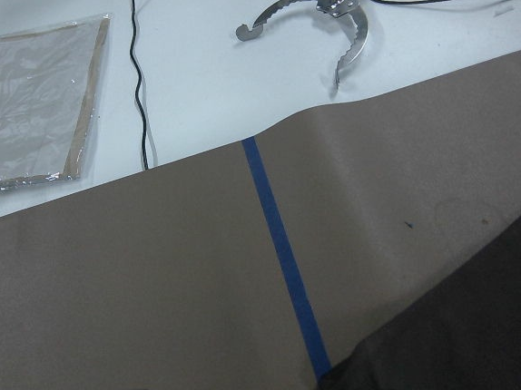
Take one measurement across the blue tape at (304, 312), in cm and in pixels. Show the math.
Real size ≈ 16.7 cm
Edges: (246, 139), (324, 373)
Apparent size = √((324 − 246)² + (373 − 139)²) = 247 px
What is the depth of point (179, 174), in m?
0.32
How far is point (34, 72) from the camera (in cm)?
57.7
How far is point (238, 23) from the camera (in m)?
0.55
